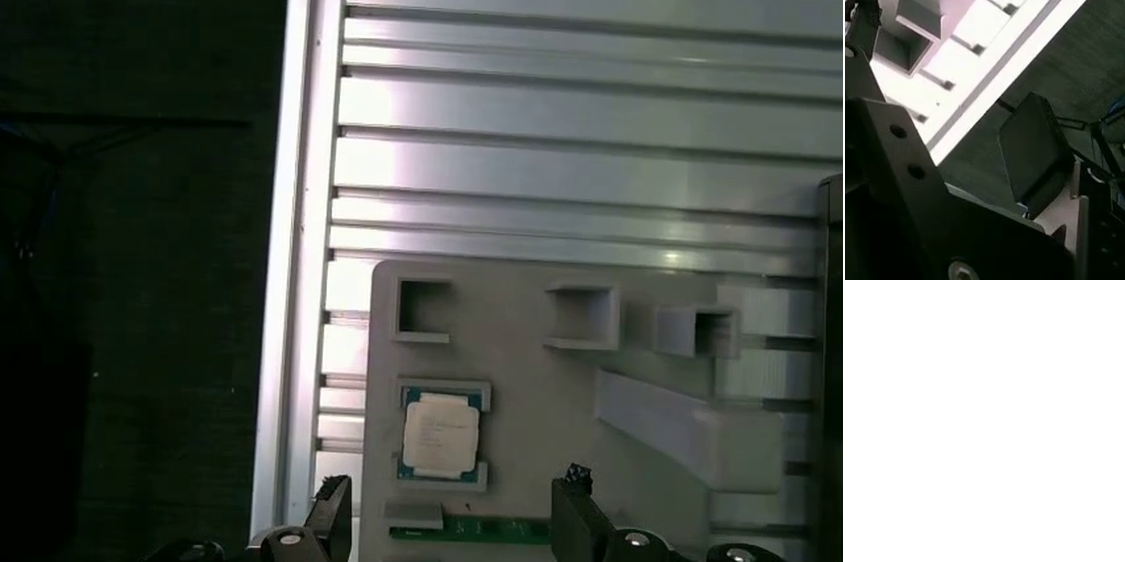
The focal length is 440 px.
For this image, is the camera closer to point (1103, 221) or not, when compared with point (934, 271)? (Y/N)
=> N
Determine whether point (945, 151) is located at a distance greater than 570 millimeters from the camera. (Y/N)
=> N
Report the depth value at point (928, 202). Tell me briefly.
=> It's 77 millimeters away.
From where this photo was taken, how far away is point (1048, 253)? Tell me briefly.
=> Maybe 92 millimeters.
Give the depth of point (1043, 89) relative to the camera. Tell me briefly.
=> Estimated at 1368 millimeters.
